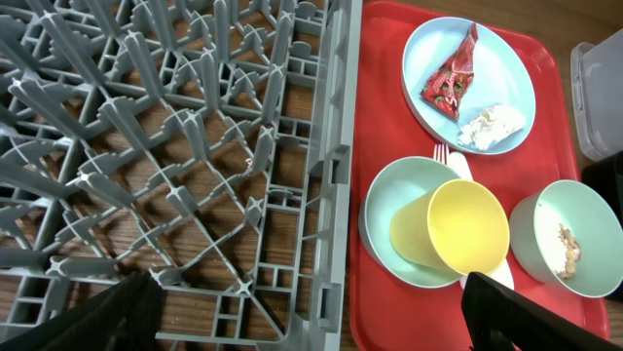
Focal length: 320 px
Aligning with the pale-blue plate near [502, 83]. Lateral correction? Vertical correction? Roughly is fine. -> 25 cm right / 0 cm up
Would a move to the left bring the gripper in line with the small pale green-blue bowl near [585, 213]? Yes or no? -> No
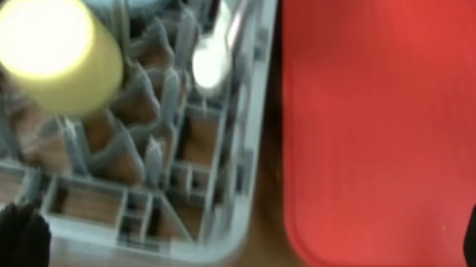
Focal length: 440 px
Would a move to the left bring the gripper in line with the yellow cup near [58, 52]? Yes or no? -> Yes
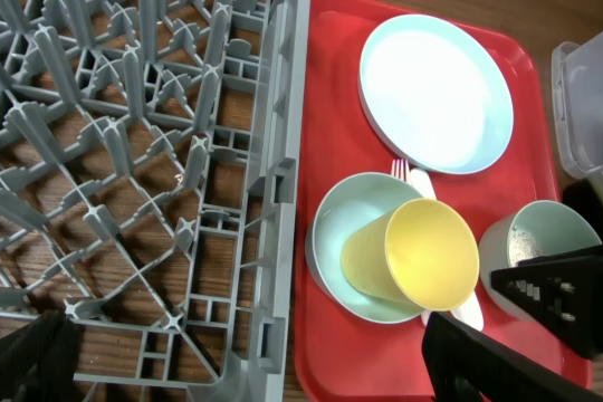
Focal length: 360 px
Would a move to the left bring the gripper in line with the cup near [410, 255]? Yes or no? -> No
